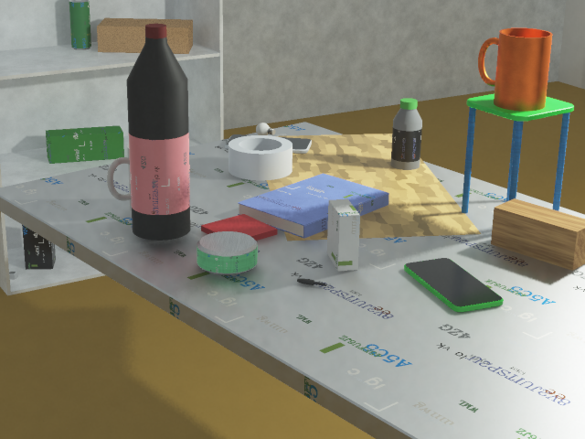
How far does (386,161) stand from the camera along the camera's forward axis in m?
1.988

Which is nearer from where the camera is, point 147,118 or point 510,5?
point 147,118

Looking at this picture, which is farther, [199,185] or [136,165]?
[199,185]

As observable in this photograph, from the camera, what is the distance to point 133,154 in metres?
1.579

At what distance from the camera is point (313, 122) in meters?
4.454

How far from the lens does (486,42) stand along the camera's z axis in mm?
1658

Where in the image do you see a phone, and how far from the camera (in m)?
(453, 284), 1.457 m

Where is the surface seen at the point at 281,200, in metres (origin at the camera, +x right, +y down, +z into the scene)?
(-0.017, -0.030, 1.719)

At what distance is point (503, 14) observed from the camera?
489.4cm

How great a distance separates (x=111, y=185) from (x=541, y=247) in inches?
25.98

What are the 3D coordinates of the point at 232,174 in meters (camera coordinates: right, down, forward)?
(-0.105, -0.079, 1.898)

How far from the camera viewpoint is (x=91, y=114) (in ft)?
10.209

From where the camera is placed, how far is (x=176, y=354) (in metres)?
2.552

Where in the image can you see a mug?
(519, 68)

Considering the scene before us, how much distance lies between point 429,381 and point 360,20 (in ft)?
11.253

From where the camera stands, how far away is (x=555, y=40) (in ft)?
16.774

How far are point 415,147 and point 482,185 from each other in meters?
0.141

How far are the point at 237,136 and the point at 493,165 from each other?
2044mm

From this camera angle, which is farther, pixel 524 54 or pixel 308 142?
pixel 308 142
